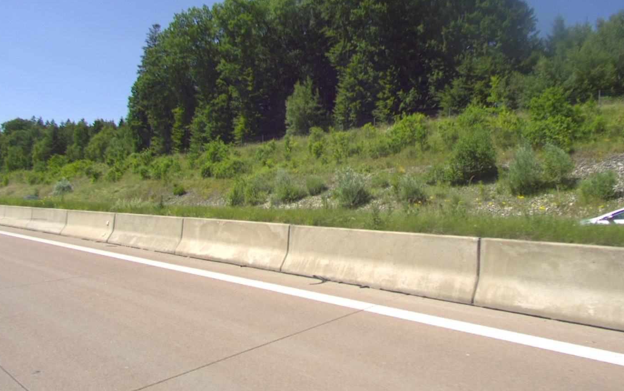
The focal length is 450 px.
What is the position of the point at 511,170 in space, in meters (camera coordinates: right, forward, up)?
(15.06, 33.79, 1.84)

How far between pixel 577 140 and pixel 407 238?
33.9m

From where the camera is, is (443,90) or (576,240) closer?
(576,240)

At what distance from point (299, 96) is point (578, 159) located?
45.2m

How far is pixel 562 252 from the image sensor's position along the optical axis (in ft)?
16.8

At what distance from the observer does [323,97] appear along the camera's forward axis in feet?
255

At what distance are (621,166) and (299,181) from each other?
1118 inches

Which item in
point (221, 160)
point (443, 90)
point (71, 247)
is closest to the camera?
point (71, 247)

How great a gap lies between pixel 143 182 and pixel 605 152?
61052mm

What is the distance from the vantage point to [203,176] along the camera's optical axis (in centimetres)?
5923

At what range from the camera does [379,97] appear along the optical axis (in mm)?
62433

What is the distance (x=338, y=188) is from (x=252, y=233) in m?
31.1

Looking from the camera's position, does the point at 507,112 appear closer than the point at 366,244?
No

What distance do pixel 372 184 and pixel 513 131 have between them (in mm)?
12609

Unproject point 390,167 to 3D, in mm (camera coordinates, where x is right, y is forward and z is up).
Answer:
(7358, 42293, 2504)

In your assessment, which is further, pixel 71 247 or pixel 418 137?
pixel 418 137

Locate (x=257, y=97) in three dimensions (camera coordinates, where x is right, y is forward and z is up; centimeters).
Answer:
(-909, 7607, 1601)

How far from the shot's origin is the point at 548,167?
28942mm

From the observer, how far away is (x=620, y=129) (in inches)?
1292

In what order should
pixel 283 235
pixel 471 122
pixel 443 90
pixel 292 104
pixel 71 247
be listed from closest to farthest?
pixel 283 235, pixel 71 247, pixel 471 122, pixel 443 90, pixel 292 104

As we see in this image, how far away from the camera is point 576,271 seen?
5038 millimetres

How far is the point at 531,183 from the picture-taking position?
29431 millimetres

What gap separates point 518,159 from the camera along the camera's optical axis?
2964 centimetres
